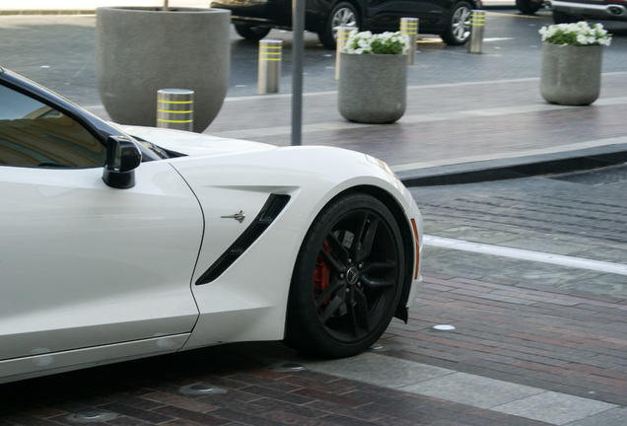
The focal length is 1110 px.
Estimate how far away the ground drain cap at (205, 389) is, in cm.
452.7
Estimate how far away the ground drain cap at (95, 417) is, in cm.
415.6
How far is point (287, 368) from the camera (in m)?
4.867
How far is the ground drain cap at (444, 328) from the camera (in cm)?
562.1
